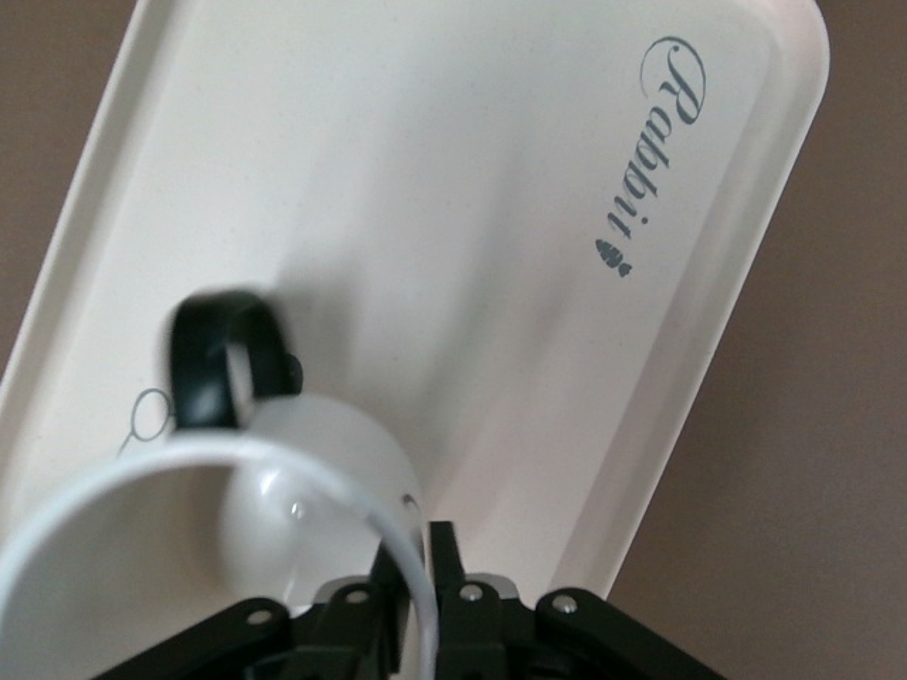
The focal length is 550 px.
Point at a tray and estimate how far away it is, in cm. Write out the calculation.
Position in the image: (496, 206)
Endpoints: (59, 227), (730, 308)
Apparent size = sqrt((730 - 59)^2 + (308 - 227)^2) = 676 px
Real size: about 24.2 cm
Depth = focal length * real size / apparent size = 550 * 24.2 / 676 = 19.7 cm
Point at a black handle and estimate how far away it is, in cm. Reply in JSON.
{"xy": [213, 322], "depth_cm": 14.3}
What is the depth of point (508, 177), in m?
0.198
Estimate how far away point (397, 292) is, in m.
0.197
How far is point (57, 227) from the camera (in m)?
0.184
